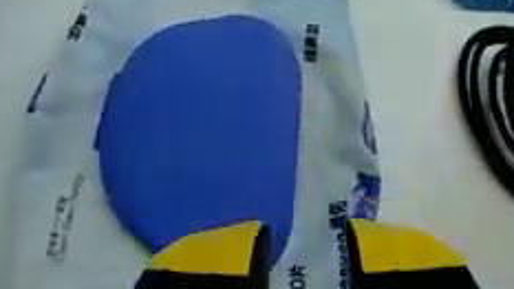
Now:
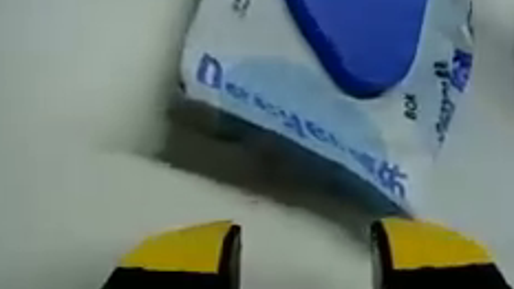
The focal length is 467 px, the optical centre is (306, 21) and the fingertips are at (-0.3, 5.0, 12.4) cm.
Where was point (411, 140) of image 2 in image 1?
out of view
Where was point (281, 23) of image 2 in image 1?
[113, 244]
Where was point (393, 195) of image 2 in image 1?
out of view
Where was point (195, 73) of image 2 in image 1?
out of view
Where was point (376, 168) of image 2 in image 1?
out of view
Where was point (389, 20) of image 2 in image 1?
[252, 180]
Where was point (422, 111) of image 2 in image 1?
[315, 285]
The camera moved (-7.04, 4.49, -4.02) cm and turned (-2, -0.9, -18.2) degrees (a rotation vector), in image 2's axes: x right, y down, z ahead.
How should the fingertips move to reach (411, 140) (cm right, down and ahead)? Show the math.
In image 1: out of view, so can't triangulate
Depth by eye: about 17.5 cm
Right of the camera: about 4.1 cm
Down from the camera: about 4.6 cm
Offset = (right, down, depth) - fingertips = (4.1, 4.6, 17.5) - (-0.3, 5.0, 12.4) = (4.4, -0.4, 5.1) cm
Between the fingers? no
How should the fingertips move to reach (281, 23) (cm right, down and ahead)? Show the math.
In image 1: (113, 244)
Lens distortion: too large to triangulate
Depth by eye: about 17.2 cm
Right of the camera = (x - centre x) * depth / focal length = (281 - 306) * 17.2 / 467 = -0.9 cm
Down from the camera = (y - centre y) * depth / focal length = (23 - 21) * 17.2 / 467 = 0.1 cm
Offset = (right, down, depth) - fingertips = (-0.9, 0.1, 17.2) - (-0.3, 5.0, 12.4) = (-0.6, -4.9, 4.8) cm
Between the fingers? no
